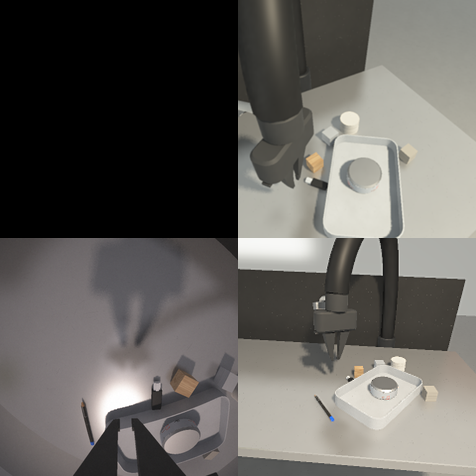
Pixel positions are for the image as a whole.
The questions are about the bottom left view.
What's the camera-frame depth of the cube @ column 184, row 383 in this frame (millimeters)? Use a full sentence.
The range from the camera to the cube @ column 184, row 383 is 204 mm.

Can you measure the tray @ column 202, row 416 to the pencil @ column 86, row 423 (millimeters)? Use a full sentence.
The estimated distance from the pencil @ column 86, row 423 to the tray @ column 202, row 416 is 246 mm.

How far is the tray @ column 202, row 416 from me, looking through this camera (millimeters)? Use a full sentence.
From the viewpoint of this photo, the tray @ column 202, row 416 is 250 mm away.

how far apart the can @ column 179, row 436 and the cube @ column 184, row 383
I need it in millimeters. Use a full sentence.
Measured in 3D, the distance from the can @ column 179, row 436 to the cube @ column 184, row 383 is 114 mm.

